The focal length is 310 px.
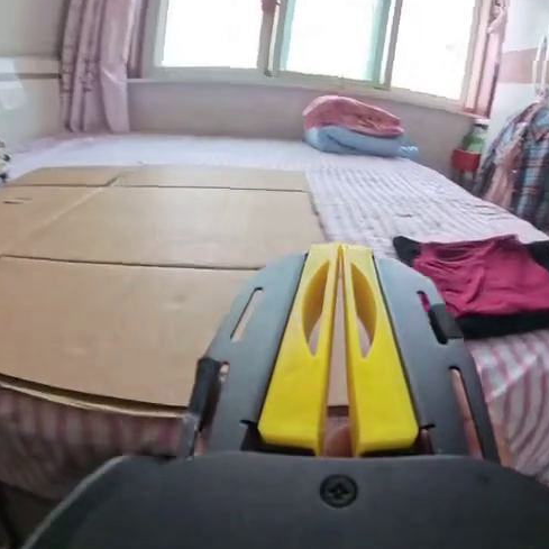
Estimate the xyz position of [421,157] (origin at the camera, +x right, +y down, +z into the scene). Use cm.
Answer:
(135.9, -110.1, 258.9)

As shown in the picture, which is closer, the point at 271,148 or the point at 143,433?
the point at 143,433

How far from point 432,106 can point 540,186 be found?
1.396 m

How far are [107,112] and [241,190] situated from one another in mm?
2112

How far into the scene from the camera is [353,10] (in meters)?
2.238

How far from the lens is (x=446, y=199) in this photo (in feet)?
3.977

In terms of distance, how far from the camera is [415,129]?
97.58 inches

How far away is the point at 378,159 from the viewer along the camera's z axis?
1.934 m

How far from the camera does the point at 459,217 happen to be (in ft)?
3.328

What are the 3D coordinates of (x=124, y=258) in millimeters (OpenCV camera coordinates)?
(-318, -28, 633)

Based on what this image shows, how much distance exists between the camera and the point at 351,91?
2.397 meters

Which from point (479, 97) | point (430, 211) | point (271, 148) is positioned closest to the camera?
point (430, 211)

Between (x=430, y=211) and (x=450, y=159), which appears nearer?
(x=430, y=211)

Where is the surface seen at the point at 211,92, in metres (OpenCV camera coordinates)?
(-0.593, -1.515, 2.403)

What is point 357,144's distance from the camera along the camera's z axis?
1.982m

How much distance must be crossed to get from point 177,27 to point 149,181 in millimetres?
2284

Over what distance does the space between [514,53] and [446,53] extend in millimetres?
875

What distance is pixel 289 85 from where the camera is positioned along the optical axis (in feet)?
7.739

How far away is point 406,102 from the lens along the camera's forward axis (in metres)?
2.380

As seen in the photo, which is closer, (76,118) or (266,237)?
(266,237)

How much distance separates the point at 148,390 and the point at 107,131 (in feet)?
9.256

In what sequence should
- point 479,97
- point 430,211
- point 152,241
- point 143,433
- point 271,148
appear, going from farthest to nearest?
point 479,97, point 271,148, point 430,211, point 152,241, point 143,433

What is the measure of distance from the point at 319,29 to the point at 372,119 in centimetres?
123.5
